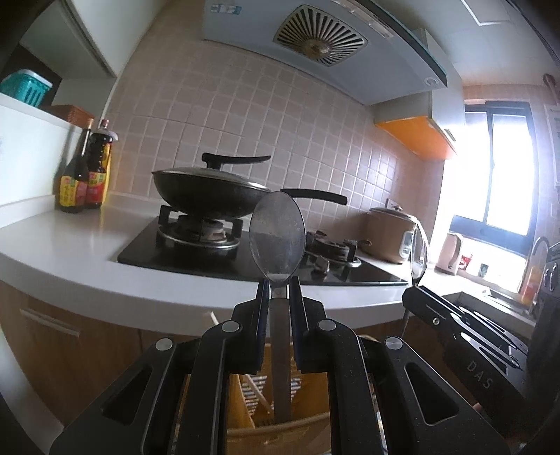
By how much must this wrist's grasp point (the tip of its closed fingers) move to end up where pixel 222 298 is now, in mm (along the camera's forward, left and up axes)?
(143, 77, -55)

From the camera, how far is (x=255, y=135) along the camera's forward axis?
79.0 cm

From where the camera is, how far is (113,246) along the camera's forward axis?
310 millimetres

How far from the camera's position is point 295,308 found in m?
0.090

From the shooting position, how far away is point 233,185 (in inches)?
16.20

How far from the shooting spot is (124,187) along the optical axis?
63.9cm

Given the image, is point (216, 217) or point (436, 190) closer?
point (216, 217)

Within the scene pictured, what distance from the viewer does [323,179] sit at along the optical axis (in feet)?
3.111

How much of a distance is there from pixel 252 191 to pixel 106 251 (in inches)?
12.45

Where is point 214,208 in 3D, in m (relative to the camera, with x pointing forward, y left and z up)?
(0.440, 0.139, 0.051)

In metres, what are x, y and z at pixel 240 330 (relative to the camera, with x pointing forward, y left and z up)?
(0.077, 0.015, -0.038)

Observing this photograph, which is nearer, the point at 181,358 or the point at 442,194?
the point at 181,358

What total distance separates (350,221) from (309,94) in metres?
0.656

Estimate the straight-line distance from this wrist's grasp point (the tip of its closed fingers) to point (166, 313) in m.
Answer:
0.179

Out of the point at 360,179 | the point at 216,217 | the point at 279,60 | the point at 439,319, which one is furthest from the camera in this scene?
the point at 360,179

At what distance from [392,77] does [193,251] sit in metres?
0.958

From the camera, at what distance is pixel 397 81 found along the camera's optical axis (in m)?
0.631

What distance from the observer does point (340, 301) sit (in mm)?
359

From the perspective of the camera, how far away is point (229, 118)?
2.414 ft

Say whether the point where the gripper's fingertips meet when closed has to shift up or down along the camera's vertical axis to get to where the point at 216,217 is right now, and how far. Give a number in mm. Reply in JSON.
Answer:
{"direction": "up", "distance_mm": 67}

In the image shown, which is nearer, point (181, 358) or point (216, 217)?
point (181, 358)

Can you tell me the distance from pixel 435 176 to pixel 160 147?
154.0 centimetres

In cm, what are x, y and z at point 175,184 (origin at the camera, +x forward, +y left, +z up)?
(39.4, 21.3, 9.6)

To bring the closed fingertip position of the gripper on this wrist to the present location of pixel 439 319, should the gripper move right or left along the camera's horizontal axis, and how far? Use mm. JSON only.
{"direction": "right", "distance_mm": 104}

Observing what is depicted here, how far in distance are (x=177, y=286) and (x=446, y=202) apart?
5.043 feet

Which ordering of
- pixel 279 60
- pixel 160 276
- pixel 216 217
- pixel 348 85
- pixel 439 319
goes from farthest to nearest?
pixel 348 85
pixel 279 60
pixel 216 217
pixel 160 276
pixel 439 319

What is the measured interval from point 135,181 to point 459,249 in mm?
1615
